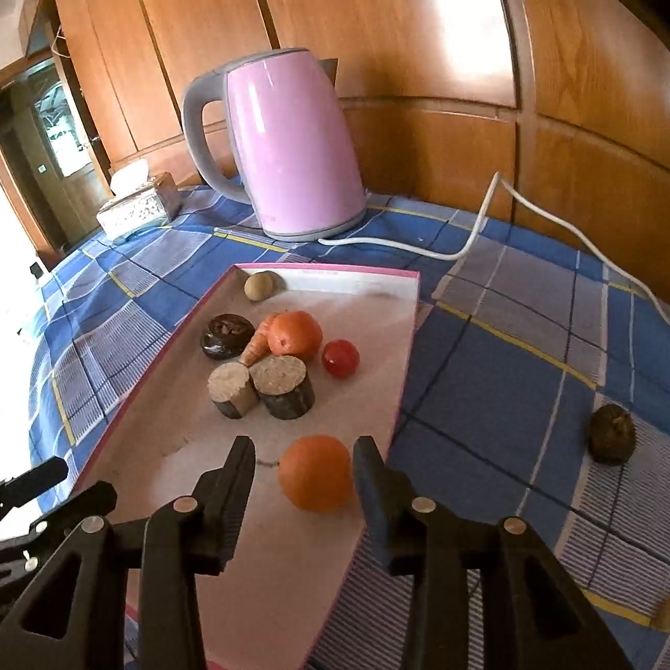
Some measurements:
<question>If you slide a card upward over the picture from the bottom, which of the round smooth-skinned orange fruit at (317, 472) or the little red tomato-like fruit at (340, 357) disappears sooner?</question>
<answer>The round smooth-skinned orange fruit</answer>
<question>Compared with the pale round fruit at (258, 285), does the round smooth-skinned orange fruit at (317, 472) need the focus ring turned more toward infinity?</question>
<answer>No</answer>
